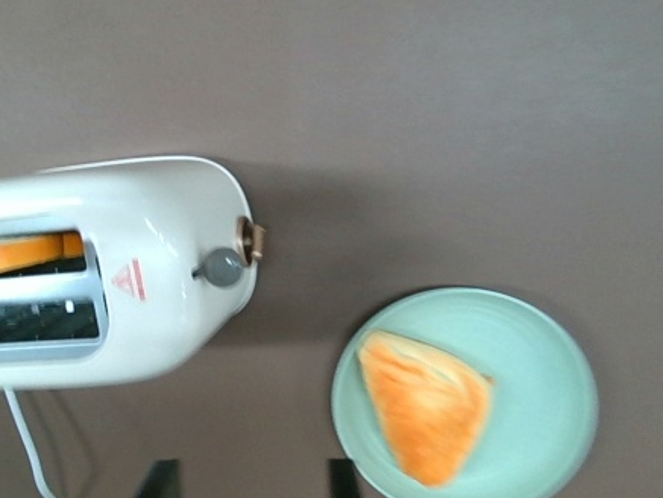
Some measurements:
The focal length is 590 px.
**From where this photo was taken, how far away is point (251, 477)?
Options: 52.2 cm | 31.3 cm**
52.2 cm

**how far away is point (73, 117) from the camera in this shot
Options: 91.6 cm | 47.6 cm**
47.6 cm

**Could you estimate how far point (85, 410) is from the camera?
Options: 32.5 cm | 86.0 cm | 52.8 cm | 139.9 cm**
52.8 cm

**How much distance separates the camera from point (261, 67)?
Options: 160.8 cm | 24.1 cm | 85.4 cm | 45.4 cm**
45.4 cm

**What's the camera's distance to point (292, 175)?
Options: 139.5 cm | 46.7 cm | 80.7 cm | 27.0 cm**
46.7 cm

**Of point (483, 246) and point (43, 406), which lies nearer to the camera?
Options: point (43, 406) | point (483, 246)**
point (483, 246)

